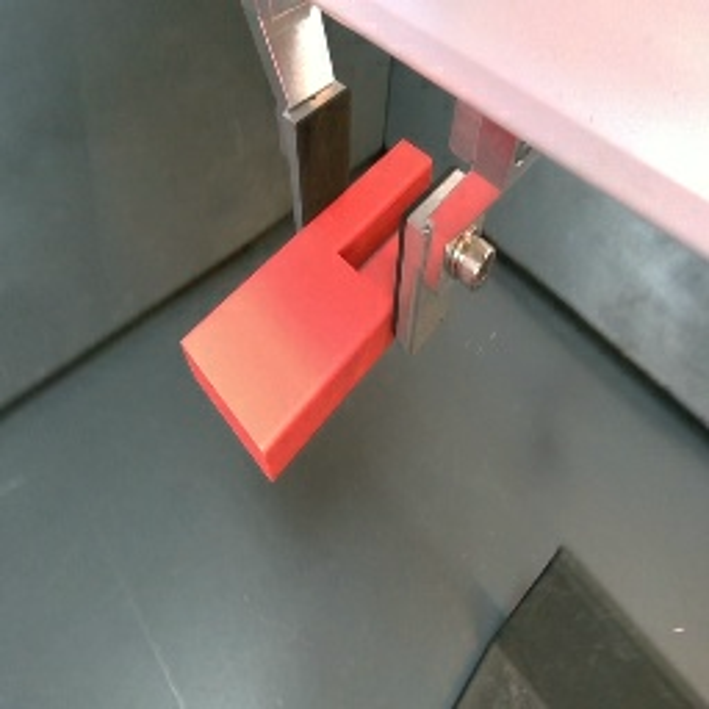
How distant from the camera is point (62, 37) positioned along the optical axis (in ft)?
0.68

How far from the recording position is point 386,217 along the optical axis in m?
0.15

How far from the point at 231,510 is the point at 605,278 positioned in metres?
0.23

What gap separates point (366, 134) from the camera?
0.31 m

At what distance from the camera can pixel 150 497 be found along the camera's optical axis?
0.20m

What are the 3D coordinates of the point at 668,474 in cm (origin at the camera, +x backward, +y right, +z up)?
(-22.3, 16.8, -4.7)

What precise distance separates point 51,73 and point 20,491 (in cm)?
14.8

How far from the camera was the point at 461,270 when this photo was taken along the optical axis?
0.358 ft

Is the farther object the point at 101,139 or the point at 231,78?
the point at 231,78

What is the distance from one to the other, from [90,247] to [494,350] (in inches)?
8.78

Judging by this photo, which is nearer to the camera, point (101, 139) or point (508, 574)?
point (508, 574)

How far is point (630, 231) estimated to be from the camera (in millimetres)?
245

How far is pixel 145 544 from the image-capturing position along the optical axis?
18.8 centimetres

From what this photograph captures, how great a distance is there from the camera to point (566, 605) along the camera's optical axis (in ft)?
0.53

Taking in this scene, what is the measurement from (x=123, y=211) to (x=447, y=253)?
188mm

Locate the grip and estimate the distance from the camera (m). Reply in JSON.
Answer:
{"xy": [369, 239], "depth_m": 0.147}

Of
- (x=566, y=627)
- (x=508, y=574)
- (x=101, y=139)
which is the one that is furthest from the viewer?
(x=101, y=139)

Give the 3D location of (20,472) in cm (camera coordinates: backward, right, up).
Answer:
(-19.8, -15.1, -4.1)
